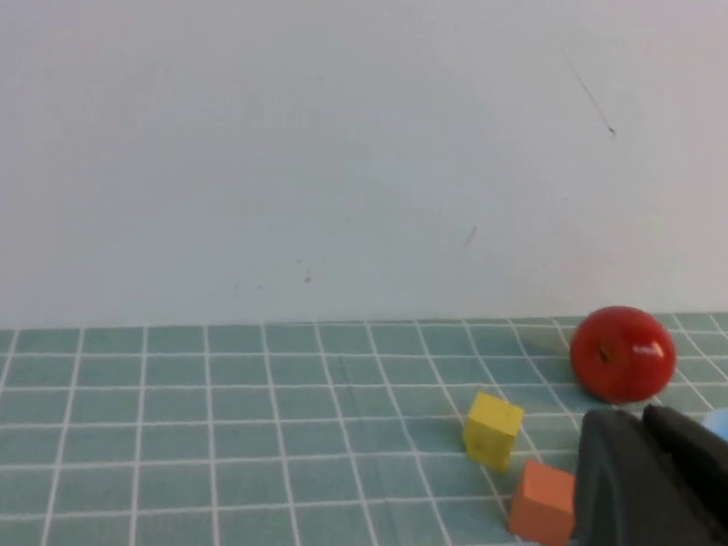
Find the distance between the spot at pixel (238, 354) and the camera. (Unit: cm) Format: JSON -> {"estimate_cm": 58.2}
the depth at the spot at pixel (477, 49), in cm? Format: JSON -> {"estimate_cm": 54.0}
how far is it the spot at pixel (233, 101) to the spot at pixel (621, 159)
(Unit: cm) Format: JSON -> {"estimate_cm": 34.2}
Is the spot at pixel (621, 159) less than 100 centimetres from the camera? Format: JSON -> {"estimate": true}
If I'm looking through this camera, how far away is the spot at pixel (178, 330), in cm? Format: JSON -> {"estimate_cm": 59.5}
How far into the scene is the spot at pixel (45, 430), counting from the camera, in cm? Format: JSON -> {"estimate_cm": 47.9}
